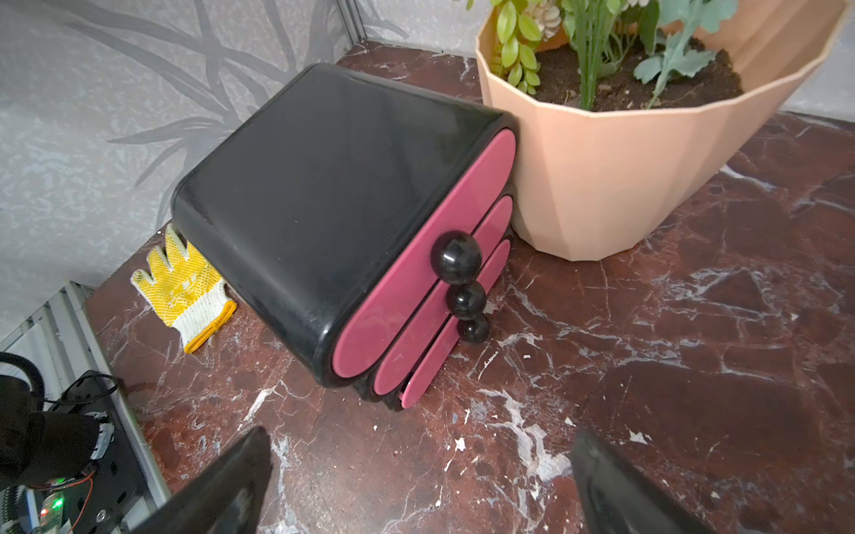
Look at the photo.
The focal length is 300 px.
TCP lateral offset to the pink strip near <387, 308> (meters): left 0.018
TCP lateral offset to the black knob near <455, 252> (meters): right 0.020
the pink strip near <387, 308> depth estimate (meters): 0.170
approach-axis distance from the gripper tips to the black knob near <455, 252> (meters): 0.096
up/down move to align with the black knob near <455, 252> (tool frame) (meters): up 0.019
